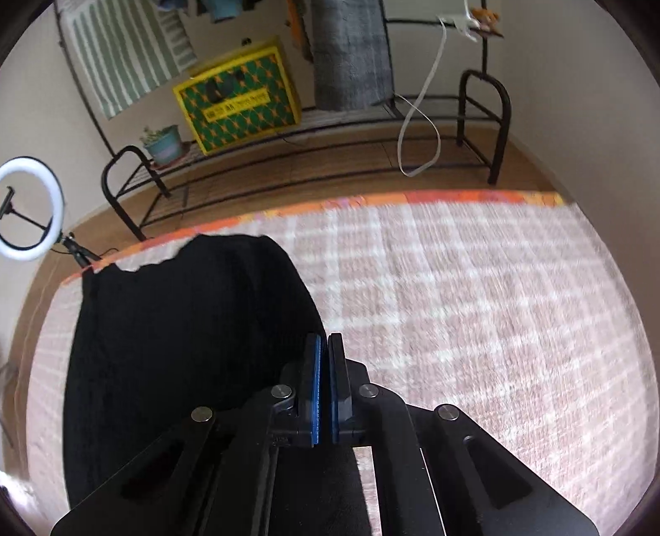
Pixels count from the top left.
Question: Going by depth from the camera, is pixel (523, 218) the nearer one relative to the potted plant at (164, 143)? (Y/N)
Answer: Y

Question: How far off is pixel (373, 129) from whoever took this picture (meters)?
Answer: About 1.006 m.

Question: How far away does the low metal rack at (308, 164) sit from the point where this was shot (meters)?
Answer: I'd estimate 0.920 m.

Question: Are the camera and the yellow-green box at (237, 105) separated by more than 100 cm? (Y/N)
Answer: N

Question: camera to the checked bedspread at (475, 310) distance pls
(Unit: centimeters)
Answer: Estimated at 21.4 cm.

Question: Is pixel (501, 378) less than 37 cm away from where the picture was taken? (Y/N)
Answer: Y

